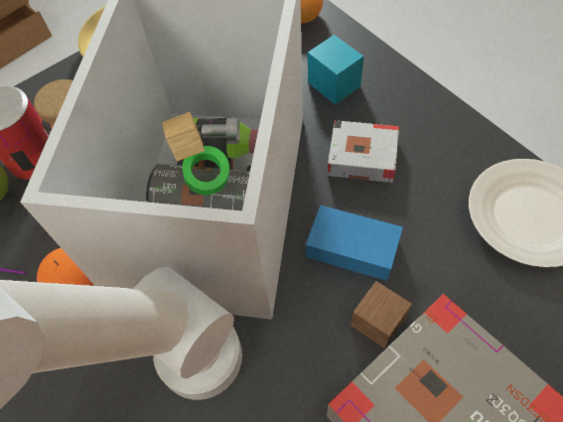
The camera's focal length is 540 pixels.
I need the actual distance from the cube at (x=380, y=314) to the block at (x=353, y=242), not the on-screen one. 3.7 in
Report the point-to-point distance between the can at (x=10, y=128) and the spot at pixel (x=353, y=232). 17.0 in
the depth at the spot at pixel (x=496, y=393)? 19.6 in
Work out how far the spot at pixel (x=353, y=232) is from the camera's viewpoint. 24.7 in
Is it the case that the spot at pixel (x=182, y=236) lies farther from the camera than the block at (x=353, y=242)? no
